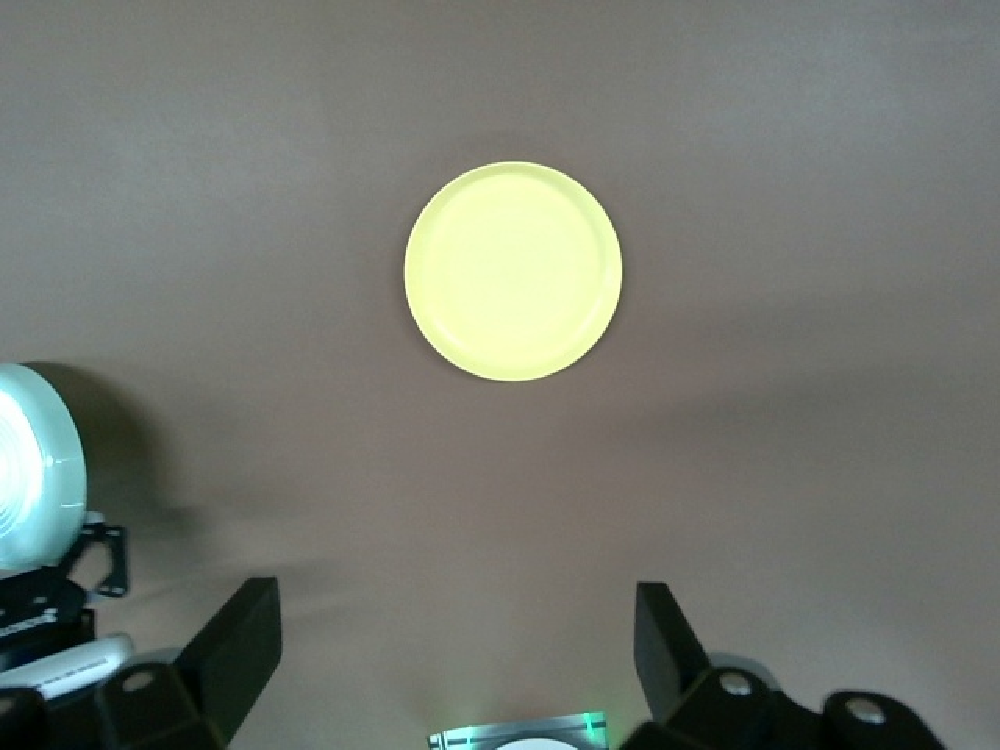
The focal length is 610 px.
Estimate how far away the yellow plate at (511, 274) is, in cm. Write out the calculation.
Actual size ≈ 18.4 cm
Edge pixels: (513, 163), (513, 380)
Apparent size = 380 - 163 = 217 px
Depth = focal length · actual size / apparent size = 610 · 18.4 / 217 = 51.7 cm
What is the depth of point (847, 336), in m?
0.547
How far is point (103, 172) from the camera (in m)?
0.496
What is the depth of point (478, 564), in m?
0.598
